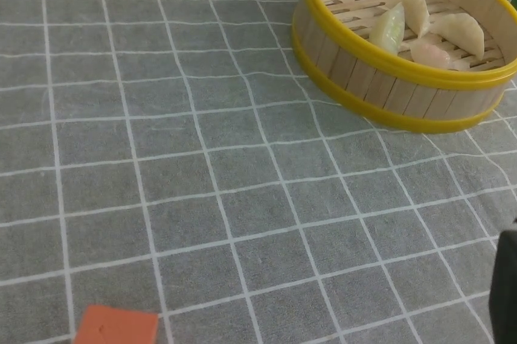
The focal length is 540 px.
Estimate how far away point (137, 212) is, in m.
0.361
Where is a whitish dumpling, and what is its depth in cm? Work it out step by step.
Location: (458, 28)
Edge pixels: (441, 18), (484, 43)
Apparent size = sqrt((484 - 441)^2 + (43 - 18)^2) = 50 px
Actual size: about 5.0 cm
Distance from the camera = focal length * actual size / apparent size = 540 * 5.0 / 50 = 54.0 cm
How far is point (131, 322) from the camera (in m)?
0.276
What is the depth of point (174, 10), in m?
0.528
